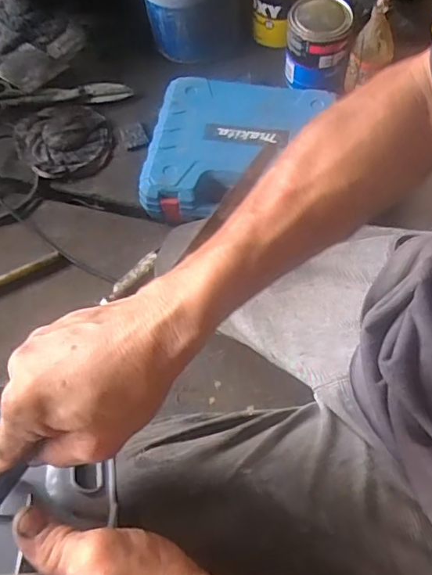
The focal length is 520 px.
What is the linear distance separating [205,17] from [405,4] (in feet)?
1.218

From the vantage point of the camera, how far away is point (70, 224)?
2.573ft

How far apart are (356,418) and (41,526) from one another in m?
0.226

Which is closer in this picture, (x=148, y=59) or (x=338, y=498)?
(x=338, y=498)

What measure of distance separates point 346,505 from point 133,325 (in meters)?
0.187

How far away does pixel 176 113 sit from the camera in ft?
2.481

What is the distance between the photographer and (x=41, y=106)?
0.863 meters

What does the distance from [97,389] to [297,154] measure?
177 millimetres

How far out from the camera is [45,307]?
2.445ft

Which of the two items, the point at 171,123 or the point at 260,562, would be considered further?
the point at 171,123

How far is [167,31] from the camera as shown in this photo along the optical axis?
2.758ft

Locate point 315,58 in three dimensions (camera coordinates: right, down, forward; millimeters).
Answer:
(153, -356, 775)

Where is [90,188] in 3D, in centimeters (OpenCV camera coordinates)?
(-19.5, -15.6, 80.6)

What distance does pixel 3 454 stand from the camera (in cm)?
28.0

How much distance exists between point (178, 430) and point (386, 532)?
0.500 ft

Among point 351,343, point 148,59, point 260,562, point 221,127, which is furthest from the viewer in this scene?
point 148,59

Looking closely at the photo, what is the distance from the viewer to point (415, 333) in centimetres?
40.2

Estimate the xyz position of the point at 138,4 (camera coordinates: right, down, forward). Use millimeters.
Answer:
(-138, -507, 905)

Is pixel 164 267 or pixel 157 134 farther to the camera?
pixel 157 134

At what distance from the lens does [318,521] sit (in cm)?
33.0

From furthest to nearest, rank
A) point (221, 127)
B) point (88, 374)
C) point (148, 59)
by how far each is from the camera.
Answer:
point (148, 59)
point (221, 127)
point (88, 374)

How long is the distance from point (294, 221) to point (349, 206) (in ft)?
0.143

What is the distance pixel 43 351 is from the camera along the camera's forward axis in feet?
0.908
